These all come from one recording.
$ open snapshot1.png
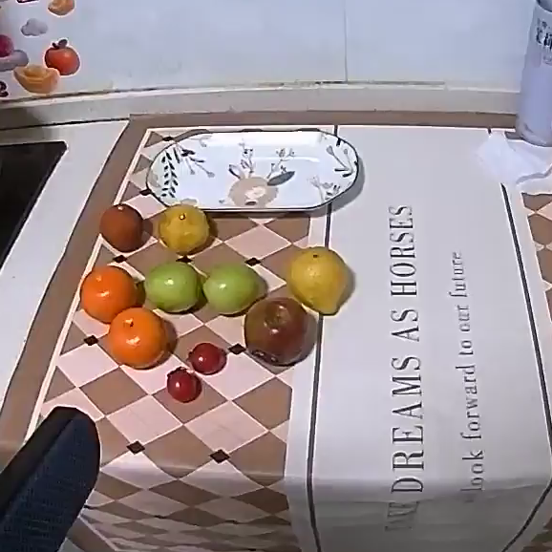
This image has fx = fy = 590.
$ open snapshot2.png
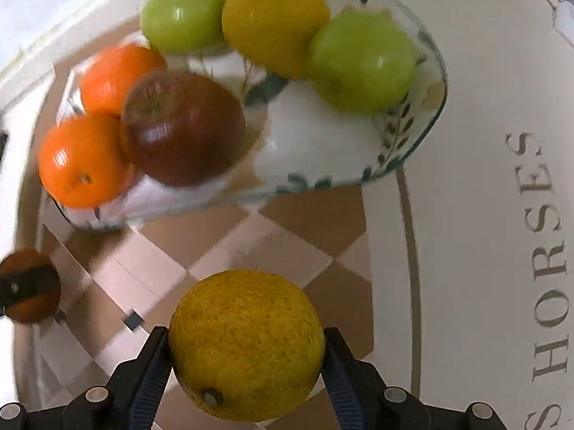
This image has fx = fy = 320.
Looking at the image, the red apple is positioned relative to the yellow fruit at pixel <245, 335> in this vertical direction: up.
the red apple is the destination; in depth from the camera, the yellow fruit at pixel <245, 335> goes farther
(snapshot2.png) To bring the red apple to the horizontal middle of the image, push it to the right.
